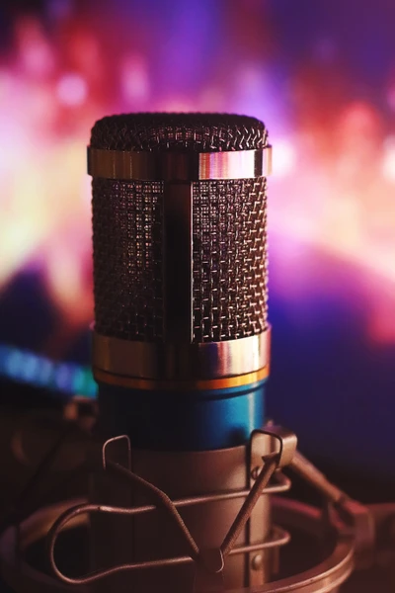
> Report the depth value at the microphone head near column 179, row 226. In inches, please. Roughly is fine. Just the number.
16
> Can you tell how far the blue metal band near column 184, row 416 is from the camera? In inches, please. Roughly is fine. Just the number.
17
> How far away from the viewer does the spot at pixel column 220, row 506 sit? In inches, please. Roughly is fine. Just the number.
17
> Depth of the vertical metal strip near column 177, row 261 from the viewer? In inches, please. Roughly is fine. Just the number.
16
